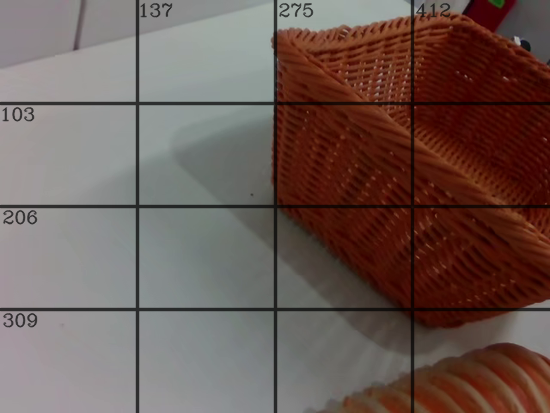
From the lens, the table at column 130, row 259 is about 25.7 cm away.
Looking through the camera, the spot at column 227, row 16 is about 51.9 cm away.
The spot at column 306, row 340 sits 26.0 cm from the camera.
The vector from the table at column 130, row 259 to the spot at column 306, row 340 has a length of 9.6 cm.
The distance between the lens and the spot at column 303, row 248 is 31.0 cm.
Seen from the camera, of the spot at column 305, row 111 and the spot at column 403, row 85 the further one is the spot at column 403, row 85.
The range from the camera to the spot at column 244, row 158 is 35.4 cm.
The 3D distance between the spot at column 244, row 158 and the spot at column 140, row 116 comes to 7.3 cm.
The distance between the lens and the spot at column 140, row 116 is 34.5 cm.
